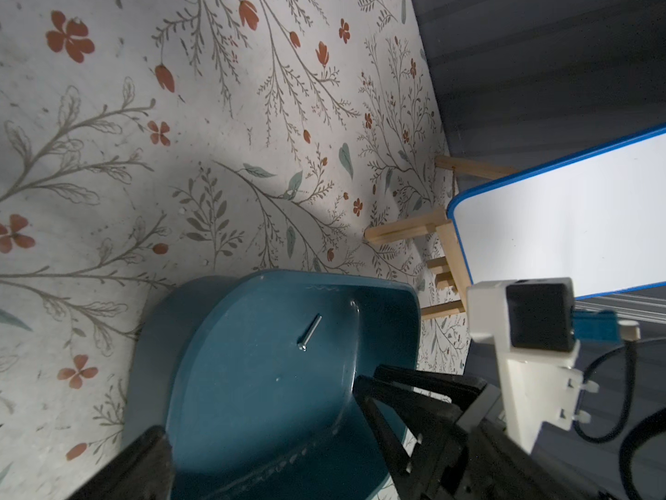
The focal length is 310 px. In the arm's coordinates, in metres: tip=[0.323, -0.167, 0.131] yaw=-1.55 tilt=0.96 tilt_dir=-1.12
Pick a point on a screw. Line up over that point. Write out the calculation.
Screw: at (306, 337)
Going straight down, the gripper lands at: (145, 349)
Error right in the image ≈ 0.126 m
Error up in the image ≈ -0.027 m, after correcting for the viewing angle (in raw pixels, the point is above the landing spot)
Image right, in the arm's axes = (cos(yaw), sin(yaw)) = (cos(-1.55), sin(-1.55)) = (0.021, -1.000)
Image up, in the arm's axes = (-sin(yaw), cos(yaw)) = (1.000, 0.021)
Move = error right × image right + error up × image up = 0.126 × (0.021, -1.000) + (-0.027) × (1.000, 0.021) = (-0.024, -0.127) m
Goal = tip + move = (0.323, -0.167) + (-0.024, -0.127) = (0.299, -0.294) m
Distance to move = √((-0.024)² + (-0.127)²) = 0.129 m
Lined up before the move (within 0.02 m)? 0.129 ≥ 0.02, so no
